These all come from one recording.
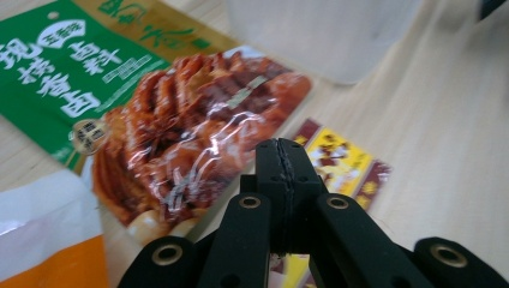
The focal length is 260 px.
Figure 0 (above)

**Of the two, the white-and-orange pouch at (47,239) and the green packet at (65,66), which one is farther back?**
green packet

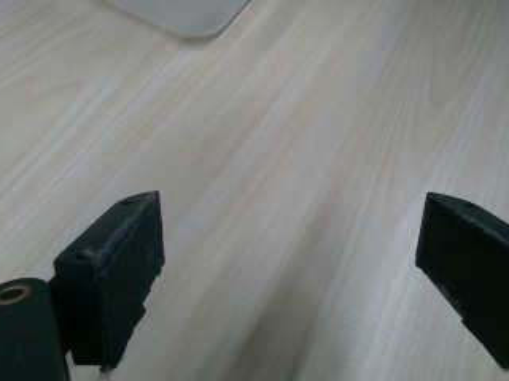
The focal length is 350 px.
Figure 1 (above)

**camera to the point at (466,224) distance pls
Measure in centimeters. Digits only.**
6.4

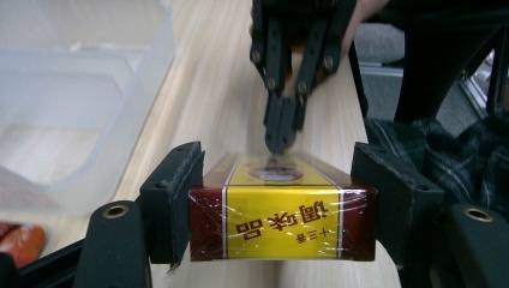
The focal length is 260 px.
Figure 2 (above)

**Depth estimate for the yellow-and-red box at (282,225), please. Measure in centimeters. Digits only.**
7.1

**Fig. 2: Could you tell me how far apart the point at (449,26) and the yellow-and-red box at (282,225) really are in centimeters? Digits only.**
31.1

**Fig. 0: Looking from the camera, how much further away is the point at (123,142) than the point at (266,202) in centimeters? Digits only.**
9.7

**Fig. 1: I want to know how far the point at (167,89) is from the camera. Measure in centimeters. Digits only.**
17.9

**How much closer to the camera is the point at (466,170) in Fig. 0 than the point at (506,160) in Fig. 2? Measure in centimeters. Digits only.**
4.6

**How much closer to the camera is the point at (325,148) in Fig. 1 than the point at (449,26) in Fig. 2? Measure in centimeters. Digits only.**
9.4

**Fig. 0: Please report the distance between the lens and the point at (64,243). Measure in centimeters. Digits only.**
13.7

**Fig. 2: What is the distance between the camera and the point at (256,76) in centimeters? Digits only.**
28.2

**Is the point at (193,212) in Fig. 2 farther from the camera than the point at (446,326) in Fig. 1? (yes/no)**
No

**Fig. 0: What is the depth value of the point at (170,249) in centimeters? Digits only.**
5.8

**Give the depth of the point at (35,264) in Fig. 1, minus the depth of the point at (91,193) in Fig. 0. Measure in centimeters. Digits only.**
-2.8

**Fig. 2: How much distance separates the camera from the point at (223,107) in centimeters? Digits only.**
25.3

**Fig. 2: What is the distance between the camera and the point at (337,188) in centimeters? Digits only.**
7.2

